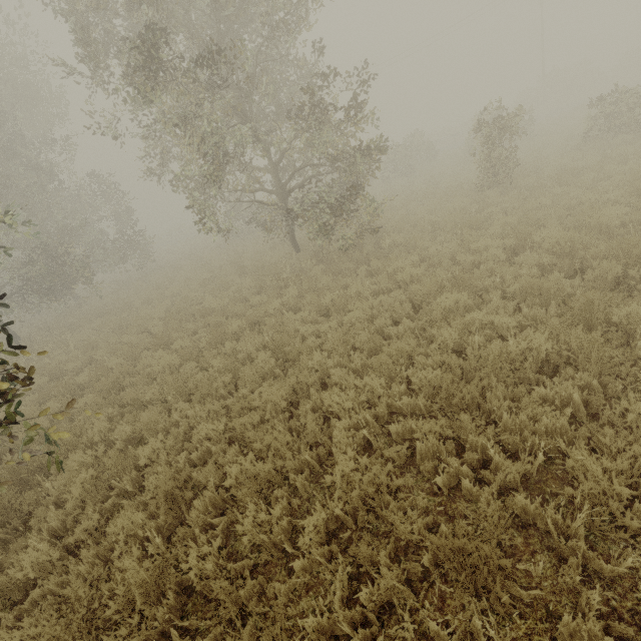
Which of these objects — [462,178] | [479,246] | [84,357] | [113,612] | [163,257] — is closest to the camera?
[113,612]

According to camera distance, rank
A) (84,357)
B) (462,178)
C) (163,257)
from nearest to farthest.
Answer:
(84,357)
(462,178)
(163,257)

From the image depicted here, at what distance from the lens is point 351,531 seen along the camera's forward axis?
3.64 metres

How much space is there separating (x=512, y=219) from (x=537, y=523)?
796 cm

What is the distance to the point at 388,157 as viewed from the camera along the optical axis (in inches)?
949

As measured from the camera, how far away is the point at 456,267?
26.2 ft

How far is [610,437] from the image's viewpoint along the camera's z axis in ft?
10.7

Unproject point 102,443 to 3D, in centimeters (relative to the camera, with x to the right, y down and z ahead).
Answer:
(-431, 243, 634)

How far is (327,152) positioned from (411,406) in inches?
350

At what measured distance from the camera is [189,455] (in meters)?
5.40

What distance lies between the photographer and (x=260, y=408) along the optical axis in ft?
18.3

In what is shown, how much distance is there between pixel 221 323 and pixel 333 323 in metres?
4.35

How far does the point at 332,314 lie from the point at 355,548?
540cm

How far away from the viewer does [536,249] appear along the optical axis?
25.8 feet

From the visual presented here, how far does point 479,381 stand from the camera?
4473 millimetres

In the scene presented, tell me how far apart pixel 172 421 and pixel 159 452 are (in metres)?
0.71

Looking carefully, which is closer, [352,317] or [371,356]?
[371,356]

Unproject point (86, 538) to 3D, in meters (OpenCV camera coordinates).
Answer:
(-3.29, 3.06, 4.50)

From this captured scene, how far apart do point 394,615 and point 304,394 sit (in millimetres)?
3350

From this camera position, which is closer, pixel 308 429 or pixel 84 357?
pixel 308 429

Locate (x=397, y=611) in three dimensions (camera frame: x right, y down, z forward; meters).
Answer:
(0.69, 2.63, 2.90)

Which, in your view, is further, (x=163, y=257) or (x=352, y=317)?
(x=163, y=257)

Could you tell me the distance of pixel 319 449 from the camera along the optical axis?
175 inches
